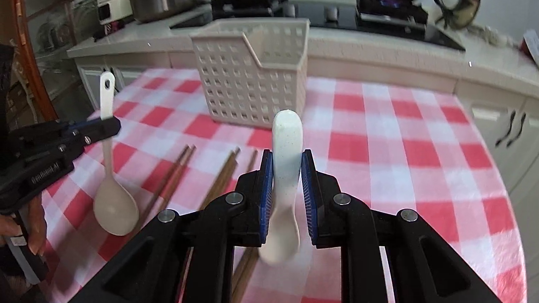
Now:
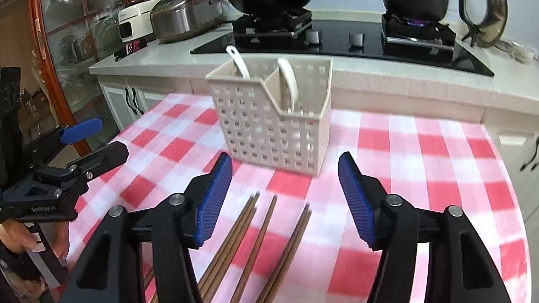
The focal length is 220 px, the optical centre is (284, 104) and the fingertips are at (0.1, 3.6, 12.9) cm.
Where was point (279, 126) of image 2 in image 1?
[259, 80]
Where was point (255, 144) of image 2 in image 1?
[234, 101]
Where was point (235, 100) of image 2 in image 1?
[217, 57]
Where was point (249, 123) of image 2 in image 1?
[229, 80]
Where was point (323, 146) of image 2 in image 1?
[300, 103]
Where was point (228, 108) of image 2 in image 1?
[210, 66]
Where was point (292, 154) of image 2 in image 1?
[271, 109]
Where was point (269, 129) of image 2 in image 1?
[249, 84]
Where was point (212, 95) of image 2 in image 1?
[196, 55]
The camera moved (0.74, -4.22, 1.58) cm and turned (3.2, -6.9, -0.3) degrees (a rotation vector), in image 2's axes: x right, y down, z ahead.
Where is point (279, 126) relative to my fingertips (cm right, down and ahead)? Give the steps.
In image 1: (259, 80)
Lens distortion: small
Corrected for the turn = (259, 80) rotated by (-3.2, 6.9, 0.3) degrees = (286, 92)
Disparity in y = 92 - 126 = -34 px
Pixels from centre = 92 - 104 = -12 px
Depth = (focal length * move down - pixels from centre * move ahead) / disparity = (220 * (-4.22) - (-12) * 1.58) / (-34) = (-928.4 - (-18.96)) / (-34) = -909.44 / (-34) = 26.7 cm
Right of the camera = (x - centre x) * depth / focal length = (279 - 284) * 26.7 / 220 = -0.6 cm
Down from the camera = (y - centre y) * depth / focal length = (126 - 104) * 26.7 / 220 = 2.7 cm
Offset = (right, down, depth) - fingertips = (-0.6, 2.7, 26.7) - (0.1, 3.6, 12.9) = (-0.7, -0.9, 13.8) cm
Would the fingertips close on that exact spot? no
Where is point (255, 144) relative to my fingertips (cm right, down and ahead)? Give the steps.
In image 1: (234, 101)
Lens distortion: small
Corrected for the turn = (234, 101) rotated by (-3.2, 6.9, 0.3) degrees = (261, 113)
Disparity in y = 113 - 144 = -31 px
Pixels from centre = 113 - 104 = 9 px
Depth = (focal length * move down - pixels from centre * move ahead) / disparity = (220 * (-4.22) - 9 * 1.58) / (-31) = (-928.4 - 14.22) / (-31) = -942.62 / (-31) = 30.4 cm
Right of the camera: about -4.2 cm
Down from the camera: about 5.6 cm
Offset = (right, down, depth) - fingertips = (-4.2, 5.6, 30.4) - (0.1, 3.6, 12.9) = (-4.3, 2.0, 17.5) cm
Would the fingertips close on that exact spot? no
